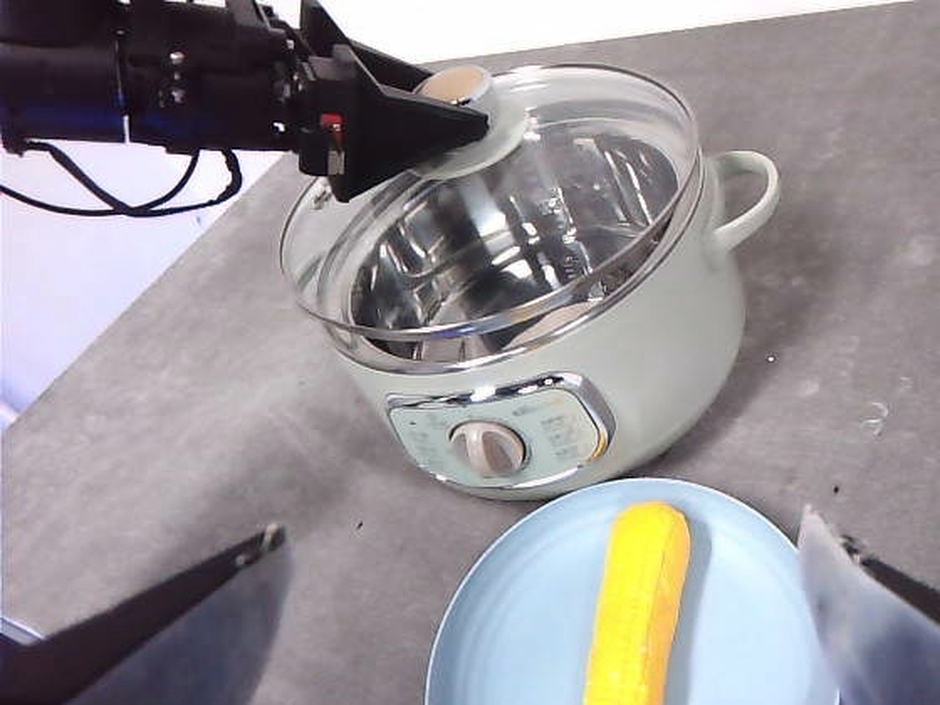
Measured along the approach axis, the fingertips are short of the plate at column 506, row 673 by twenty centimetres.
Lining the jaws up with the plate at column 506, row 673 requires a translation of two centimetres left and twenty centimetres down.
